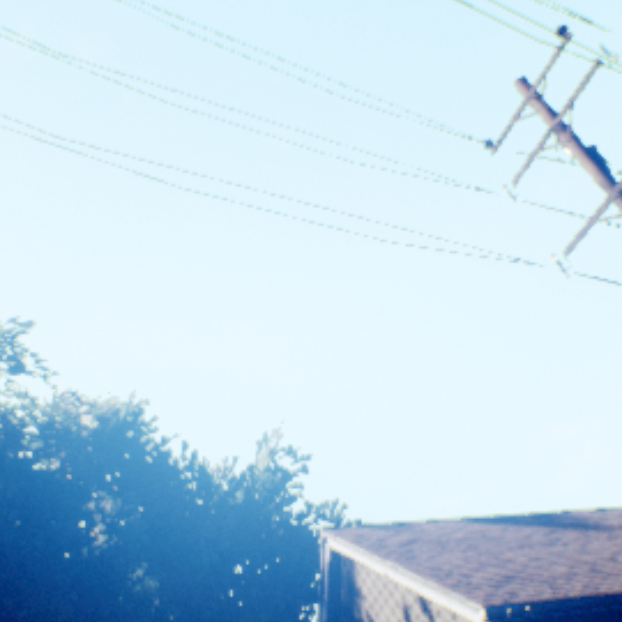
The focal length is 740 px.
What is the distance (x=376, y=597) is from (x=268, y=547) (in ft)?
59.4

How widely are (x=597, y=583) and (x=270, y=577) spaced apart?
21418 mm

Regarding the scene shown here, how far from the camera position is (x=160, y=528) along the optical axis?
3304 cm

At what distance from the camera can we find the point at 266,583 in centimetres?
3301

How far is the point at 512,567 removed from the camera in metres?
13.0

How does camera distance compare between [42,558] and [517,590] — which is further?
[42,558]

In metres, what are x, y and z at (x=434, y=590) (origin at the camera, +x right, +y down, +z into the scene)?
(1.96, 4.62, 11.97)

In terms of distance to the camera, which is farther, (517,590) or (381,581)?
(381,581)

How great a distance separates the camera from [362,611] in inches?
629

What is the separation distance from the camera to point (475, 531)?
54.7ft

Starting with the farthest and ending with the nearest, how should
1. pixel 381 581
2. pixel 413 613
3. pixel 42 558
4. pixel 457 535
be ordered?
pixel 42 558, pixel 457 535, pixel 381 581, pixel 413 613

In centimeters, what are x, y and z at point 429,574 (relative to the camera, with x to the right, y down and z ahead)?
(198, 456, 1253)

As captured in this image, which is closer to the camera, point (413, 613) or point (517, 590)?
point (517, 590)

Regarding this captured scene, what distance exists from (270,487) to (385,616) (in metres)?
21.2

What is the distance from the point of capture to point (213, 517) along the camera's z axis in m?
33.1

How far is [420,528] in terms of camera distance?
1702 centimetres

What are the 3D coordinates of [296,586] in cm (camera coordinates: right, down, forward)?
(-80, 1312, 3412)

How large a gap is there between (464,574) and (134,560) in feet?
78.1

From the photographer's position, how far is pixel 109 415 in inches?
1356

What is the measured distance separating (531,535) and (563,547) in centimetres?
130

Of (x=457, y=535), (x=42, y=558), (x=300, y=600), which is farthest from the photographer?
(x=300, y=600)

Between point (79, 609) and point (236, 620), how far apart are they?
706 cm

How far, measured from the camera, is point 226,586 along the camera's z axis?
31.4 m
